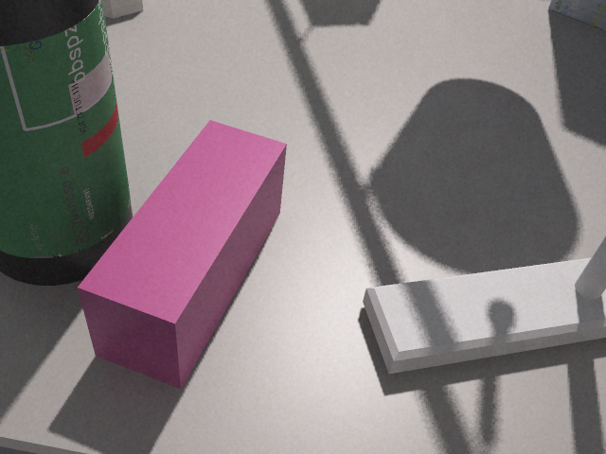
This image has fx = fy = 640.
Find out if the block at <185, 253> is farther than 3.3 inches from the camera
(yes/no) yes
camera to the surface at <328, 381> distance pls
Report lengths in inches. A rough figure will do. 8
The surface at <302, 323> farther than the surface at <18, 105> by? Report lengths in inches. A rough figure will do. 2
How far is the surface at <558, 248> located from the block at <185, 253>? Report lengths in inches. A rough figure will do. 6
